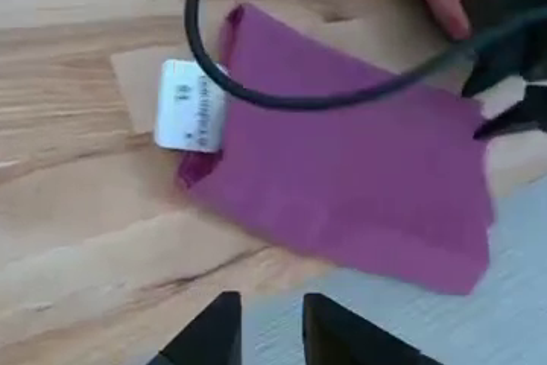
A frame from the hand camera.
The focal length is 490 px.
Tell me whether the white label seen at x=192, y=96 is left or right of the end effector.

Left!

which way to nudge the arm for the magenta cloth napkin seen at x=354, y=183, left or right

Right!

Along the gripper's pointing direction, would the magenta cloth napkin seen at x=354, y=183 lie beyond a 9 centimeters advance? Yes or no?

yes

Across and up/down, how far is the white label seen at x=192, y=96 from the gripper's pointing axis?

0.035 meters left / 0.034 meters up.

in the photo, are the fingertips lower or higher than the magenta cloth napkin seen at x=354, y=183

Lower.

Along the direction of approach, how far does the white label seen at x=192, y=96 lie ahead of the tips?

Roughly 0.188 meters.

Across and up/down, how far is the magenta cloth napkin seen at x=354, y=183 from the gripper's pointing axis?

0.068 meters right / 0.024 meters down.

